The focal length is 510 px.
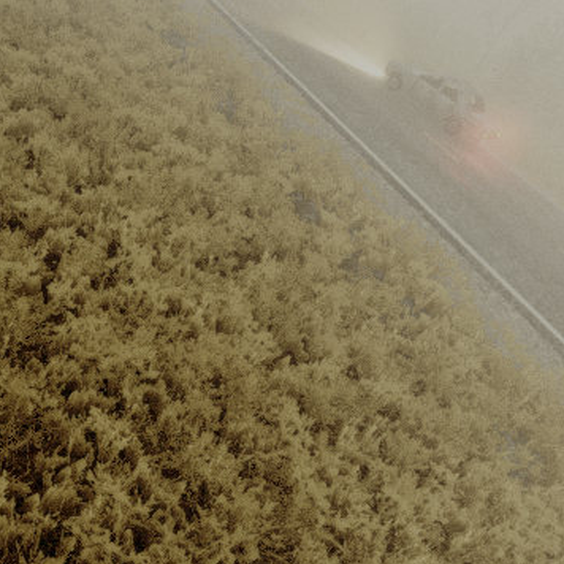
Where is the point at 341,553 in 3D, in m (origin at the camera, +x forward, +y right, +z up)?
(5.33, 0.55, -2.57)

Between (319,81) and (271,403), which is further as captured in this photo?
(319,81)

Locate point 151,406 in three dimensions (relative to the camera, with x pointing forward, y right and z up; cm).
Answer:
(535, -136, -125)

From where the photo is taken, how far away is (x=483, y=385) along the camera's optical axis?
23.8 feet

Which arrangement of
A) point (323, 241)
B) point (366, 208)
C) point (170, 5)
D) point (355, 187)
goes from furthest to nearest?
point (170, 5) → point (355, 187) → point (366, 208) → point (323, 241)

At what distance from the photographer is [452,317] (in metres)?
8.60

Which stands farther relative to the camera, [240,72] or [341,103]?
[341,103]

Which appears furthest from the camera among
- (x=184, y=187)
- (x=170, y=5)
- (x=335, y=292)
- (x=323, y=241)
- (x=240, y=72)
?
(x=170, y=5)

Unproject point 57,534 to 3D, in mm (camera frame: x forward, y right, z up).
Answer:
(4229, -1800, -1980)

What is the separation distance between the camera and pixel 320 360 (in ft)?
22.4

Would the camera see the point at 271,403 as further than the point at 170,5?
No

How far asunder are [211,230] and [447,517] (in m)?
4.51

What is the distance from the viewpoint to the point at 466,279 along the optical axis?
32.5 feet

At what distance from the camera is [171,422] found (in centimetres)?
512

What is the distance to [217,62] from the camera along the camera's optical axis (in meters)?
11.5

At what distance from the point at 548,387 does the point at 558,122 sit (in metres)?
24.8

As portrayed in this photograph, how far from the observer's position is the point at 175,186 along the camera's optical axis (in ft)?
26.0

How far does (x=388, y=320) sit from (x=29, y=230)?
5.18 m

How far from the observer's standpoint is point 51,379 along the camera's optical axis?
4672mm

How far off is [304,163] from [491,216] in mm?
5423

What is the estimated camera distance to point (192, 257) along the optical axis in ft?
22.5

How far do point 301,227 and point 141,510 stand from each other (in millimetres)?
4931

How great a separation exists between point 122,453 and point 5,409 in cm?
116
